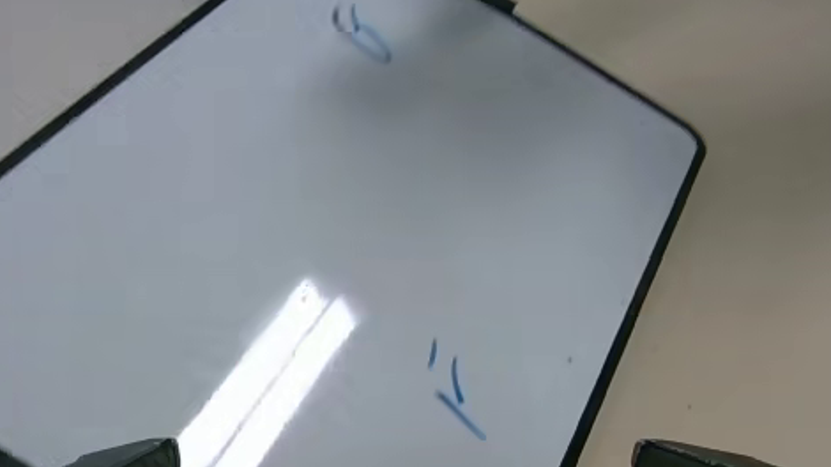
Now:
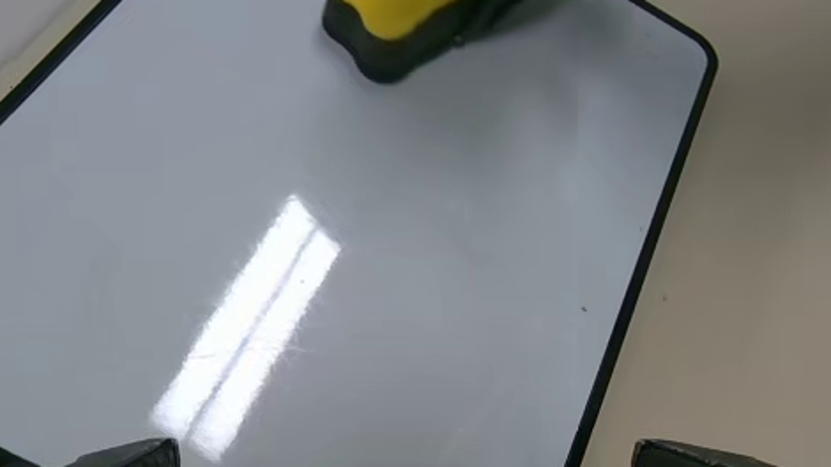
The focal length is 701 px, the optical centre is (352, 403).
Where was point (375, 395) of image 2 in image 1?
[360, 423]
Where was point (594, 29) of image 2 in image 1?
[589, 111]
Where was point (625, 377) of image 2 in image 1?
[607, 426]
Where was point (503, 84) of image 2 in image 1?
[500, 153]
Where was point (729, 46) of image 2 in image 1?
[716, 135]
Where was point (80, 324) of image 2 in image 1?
[82, 335]
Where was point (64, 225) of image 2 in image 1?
[77, 246]
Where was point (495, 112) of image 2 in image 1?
[492, 177]
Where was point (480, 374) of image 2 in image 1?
[463, 412]
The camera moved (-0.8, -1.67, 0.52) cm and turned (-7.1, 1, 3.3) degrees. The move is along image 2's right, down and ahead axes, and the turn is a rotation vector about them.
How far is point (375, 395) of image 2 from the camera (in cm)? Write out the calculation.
Same point in image 1: (360, 423)
Lens distortion: small
Corrected for the turn = (360, 423) rotated by (7.1, -1, -3.3) degrees = (346, 336)
Parallax in y = 336 − 395 = -59 px
Pixels from centre = 336 − 403 = -67 px
Depth = (focal length × move down − pixels from centre × move ahead) ÷ parallax = (701 × (-1.67) − (-67) × 0.52) ÷ (-59) = (-1170.67 − (-34.84)) ÷ (-59) = -1135.83 ÷ (-59) = 19.3 cm
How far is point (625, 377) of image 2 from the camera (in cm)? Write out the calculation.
Same point in image 1: (607, 426)
Lens distortion: small
Corrected for the turn = (607, 426) rotated by (7.1, -1, -3.3) degrees = (593, 325)
Parallax in y = 325 − 377 = -52 px
Pixels from centre = 325 − 403 = -78 px
Depth = (focal length × move down − pixels from centre × move ahead) ÷ parallax = (701 × (-1.67) − (-78) × 0.52) ÷ (-52) = (-1170.67 − (-40.56)) ÷ (-52) = -1130.11 ÷ (-52) = 21.7 cm
